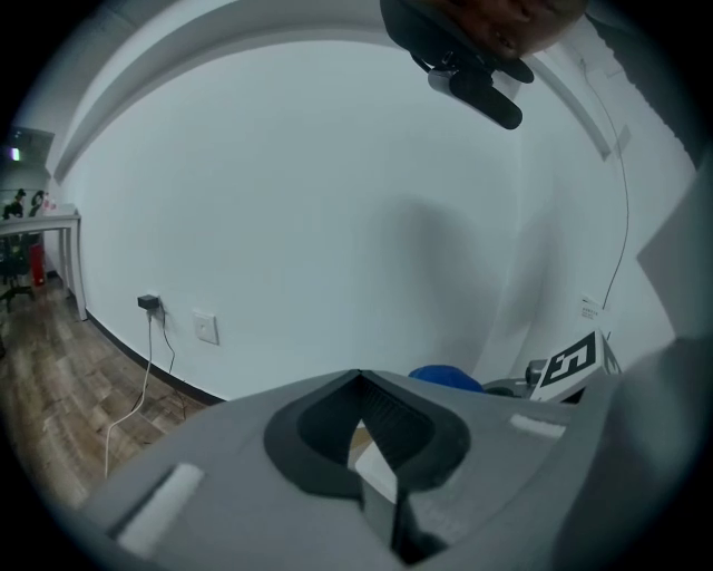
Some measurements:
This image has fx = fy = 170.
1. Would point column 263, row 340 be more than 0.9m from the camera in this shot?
no
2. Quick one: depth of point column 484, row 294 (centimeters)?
It's roughly 40.5cm from the lens.
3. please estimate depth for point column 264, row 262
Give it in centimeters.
35.1cm, roughly.
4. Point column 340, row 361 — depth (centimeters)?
Point column 340, row 361 sits about 41.1cm away.
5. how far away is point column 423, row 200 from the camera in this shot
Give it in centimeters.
I'd say 34.3cm.
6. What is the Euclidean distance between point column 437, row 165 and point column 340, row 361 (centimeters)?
~53.9cm
